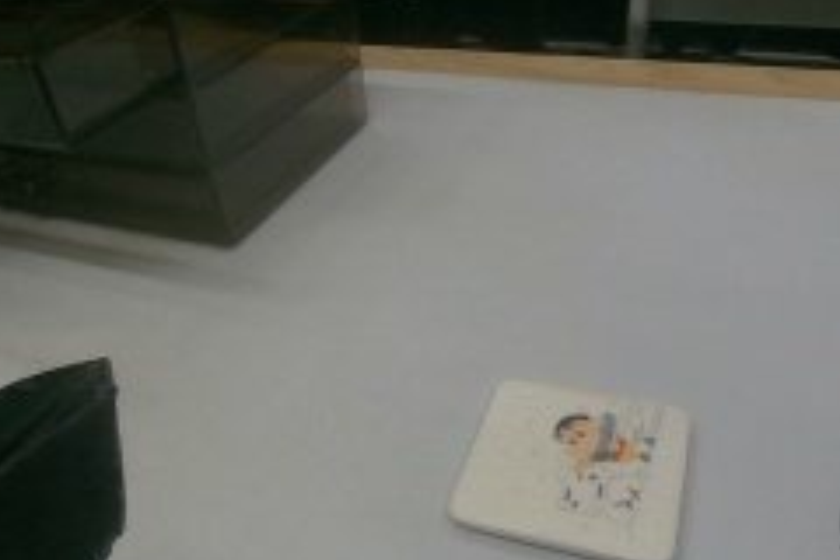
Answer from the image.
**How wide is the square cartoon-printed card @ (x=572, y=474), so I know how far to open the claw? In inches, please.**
Looks like 2.2 in.

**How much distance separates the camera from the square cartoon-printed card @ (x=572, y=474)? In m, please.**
Roughly 0.210 m from the viewpoint.

